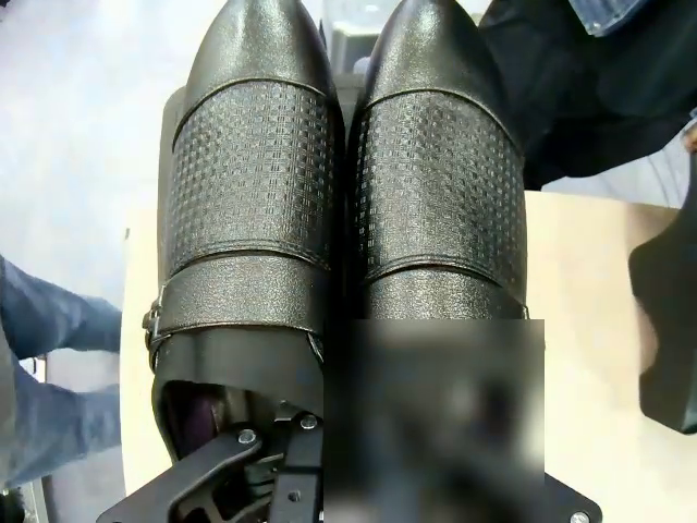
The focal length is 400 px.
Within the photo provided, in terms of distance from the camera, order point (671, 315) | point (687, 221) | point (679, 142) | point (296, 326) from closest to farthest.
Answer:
point (296, 326)
point (687, 221)
point (671, 315)
point (679, 142)

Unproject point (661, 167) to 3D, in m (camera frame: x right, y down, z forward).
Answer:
(1.283, -0.410, 1.213)

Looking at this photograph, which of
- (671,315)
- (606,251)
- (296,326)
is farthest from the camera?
(606,251)

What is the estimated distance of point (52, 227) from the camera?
1117mm

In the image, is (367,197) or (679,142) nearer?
(367,197)

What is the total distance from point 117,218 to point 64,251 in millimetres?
234

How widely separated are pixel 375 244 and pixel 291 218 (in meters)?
0.029

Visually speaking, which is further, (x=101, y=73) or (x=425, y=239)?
(x=101, y=73)

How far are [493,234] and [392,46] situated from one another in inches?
3.40

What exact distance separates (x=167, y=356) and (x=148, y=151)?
130.4 cm

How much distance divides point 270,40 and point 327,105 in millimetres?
36

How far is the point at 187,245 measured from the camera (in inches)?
4.81

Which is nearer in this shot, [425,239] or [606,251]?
[425,239]

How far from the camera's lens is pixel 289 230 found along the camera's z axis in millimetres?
122

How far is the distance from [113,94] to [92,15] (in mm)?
679

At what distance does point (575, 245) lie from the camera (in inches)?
13.19

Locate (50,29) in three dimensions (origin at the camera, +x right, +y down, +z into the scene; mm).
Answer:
(-1548, -1238, 1350)

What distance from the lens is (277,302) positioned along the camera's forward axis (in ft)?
0.373

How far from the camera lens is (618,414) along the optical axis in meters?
0.296

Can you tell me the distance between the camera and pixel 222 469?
0.089 metres

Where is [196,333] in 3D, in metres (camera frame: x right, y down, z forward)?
(-0.044, 0.019, 0.109)

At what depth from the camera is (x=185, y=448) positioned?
4.53 inches

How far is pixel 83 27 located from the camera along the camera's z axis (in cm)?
133.9
